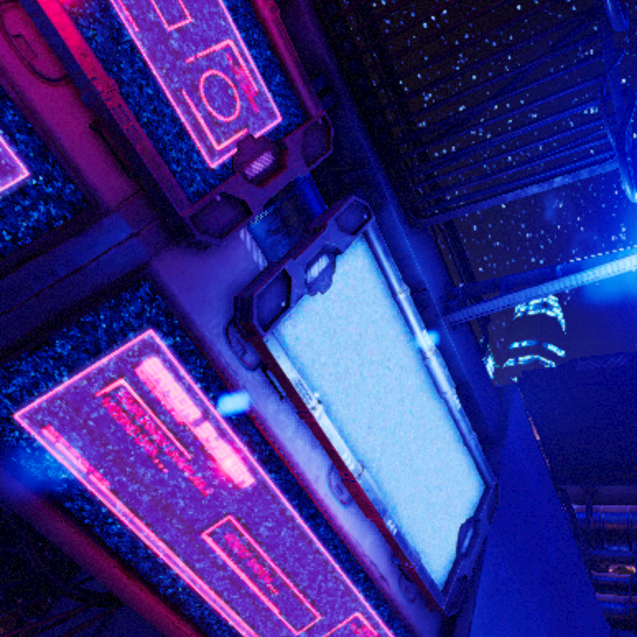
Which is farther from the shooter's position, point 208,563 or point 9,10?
point 208,563

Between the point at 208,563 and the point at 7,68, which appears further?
the point at 208,563

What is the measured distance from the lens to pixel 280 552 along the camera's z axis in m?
4.17

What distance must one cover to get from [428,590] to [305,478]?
175cm

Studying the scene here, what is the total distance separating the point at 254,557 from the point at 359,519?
0.94 meters

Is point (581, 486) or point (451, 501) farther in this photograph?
point (581, 486)

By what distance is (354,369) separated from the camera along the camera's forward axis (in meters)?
4.15

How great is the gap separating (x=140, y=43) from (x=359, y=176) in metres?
2.81

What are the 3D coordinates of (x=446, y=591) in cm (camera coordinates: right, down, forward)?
(124, 263, 477)

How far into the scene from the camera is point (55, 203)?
120 inches

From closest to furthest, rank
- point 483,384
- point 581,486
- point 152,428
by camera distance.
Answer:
point 152,428 < point 483,384 < point 581,486

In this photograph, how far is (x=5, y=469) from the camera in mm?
3250

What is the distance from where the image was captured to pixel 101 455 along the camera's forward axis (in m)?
3.51

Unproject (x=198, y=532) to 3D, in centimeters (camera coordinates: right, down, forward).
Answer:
(-90, 163, 389)

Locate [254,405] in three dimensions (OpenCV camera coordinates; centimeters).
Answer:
(-44, 62, 368)

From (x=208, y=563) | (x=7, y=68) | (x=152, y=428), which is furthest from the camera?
(x=208, y=563)

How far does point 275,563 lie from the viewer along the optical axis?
4185 mm

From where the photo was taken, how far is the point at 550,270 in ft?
19.5

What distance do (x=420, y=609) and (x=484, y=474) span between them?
1536 mm

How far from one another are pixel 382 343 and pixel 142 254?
82.8 inches

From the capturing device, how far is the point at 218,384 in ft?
11.9

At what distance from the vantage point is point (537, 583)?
23.4 feet

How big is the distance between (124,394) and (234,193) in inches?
57.5
